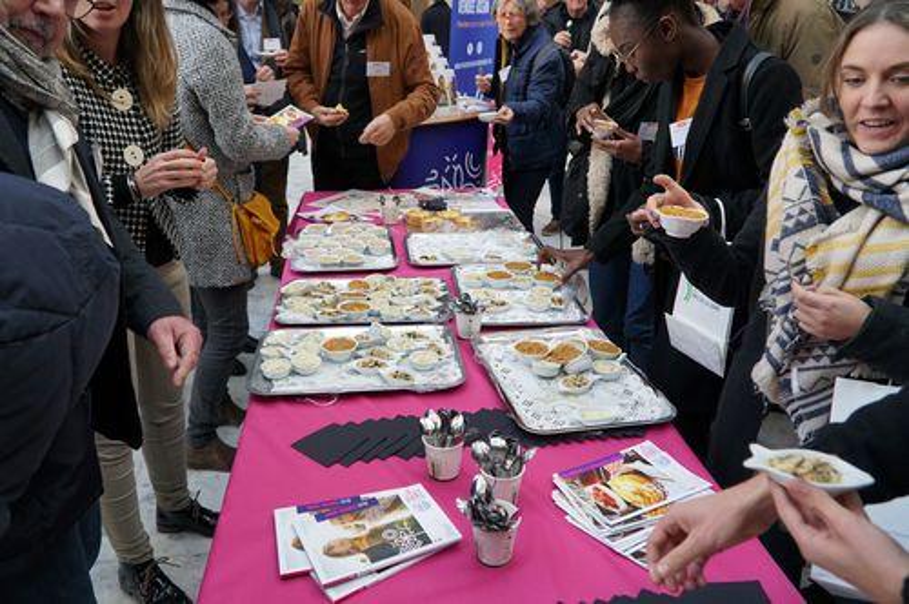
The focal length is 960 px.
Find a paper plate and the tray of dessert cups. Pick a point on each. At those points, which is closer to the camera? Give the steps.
Paper plate: pixel (784, 477), depth ≈ 139.0 cm
Tray of dessert cups: pixel (357, 361), depth ≈ 237.9 cm
Comparison: 139.0 < 237.9
Answer: paper plate
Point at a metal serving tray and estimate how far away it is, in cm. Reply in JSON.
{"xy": [353, 379], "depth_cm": 230.6}
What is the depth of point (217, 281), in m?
2.897
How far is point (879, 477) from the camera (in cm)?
167.7
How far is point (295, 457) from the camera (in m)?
2.043
